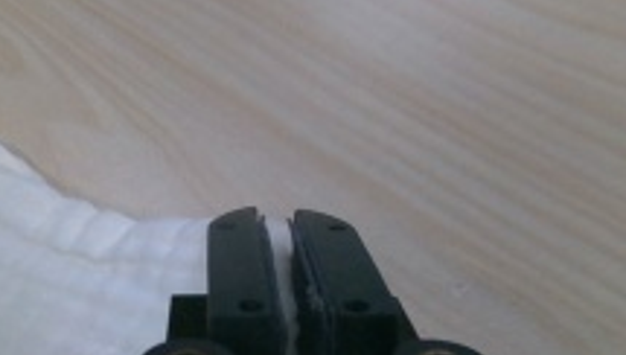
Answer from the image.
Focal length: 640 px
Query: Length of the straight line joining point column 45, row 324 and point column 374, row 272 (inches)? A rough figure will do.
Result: 3 inches
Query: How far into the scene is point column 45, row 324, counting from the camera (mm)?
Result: 126 millimetres
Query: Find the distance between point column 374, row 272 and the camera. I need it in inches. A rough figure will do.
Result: 3 inches
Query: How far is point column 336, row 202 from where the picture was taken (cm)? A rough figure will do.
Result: 16 centimetres
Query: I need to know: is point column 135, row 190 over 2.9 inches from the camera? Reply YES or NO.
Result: YES
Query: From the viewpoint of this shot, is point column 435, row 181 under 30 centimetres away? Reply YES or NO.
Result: YES
